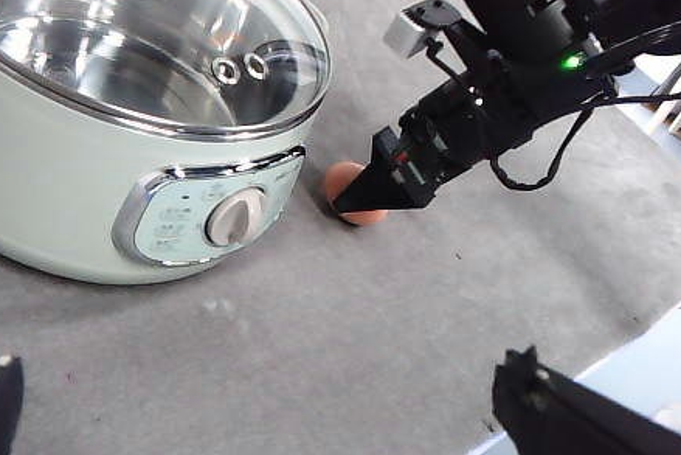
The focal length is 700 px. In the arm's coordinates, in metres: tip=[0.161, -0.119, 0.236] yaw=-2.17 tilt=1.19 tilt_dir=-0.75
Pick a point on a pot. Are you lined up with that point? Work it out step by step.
Pot: pixel (36, 173)
Spot straight below the gripper: below the picture
Error right in the picture ≈ -0.064 m
Error up in the picture ≈ 0.193 m
Picture right, in the arm's axes = (cos(yaw), sin(yaw)) = (cos(-2.17), sin(-2.17)) = (-0.564, -0.826)
Picture up, in the arm's axes = (-sin(yaw), cos(yaw)) = (0.826, -0.564)
Move = error right × picture right + error up × picture up = -0.064 × (-0.564, -0.826) + 0.193 × (0.826, -0.564) = (0.196, -0.056) m
Goal = tip + move = (0.161, -0.119) + (0.196, -0.056) = (0.357, -0.175) m
Distance to move = √(0.196² + (-0.056)²) = 0.204 m
Lined up (within 0.02 m)? 0.204 ≥ 0.02, so no
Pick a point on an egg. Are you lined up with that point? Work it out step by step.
Egg: pixel (345, 179)
Spot straight below the gripper: below the picture
Error right in the picture ≈ 0.147 m
Error up in the picture ≈ 0.350 m
Picture right, in the arm's axes = (cos(yaw), sin(yaw)) = (cos(-2.17), sin(-2.17)) = (-0.564, -0.826)
Picture up, in the arm's axes = (-sin(yaw), cos(yaw)) = (0.826, -0.564)
Move = error right × picture right + error up × picture up = 0.147 × (-0.564, -0.826) + 0.350 × (0.826, -0.564) = (0.206, -0.319) m
Goal = tip + move = (0.161, -0.119) + (0.206, -0.319) = (0.367, -0.438) m
Distance to move = √(0.206² + (-0.319)²) = 0.380 m
Lined up (within 0.02 m)? 0.380 ≥ 0.02, so no
